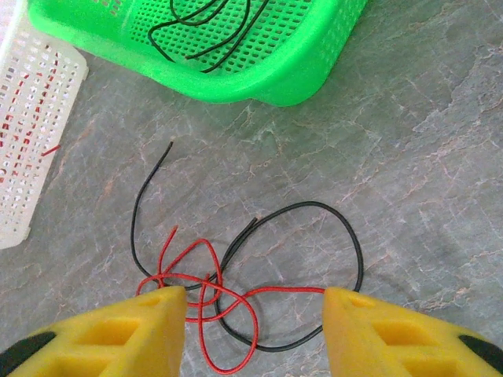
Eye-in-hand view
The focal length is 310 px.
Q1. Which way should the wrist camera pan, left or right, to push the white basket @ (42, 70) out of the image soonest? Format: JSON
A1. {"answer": "right"}

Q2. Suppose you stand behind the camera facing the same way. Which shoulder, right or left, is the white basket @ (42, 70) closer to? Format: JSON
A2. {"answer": "left"}

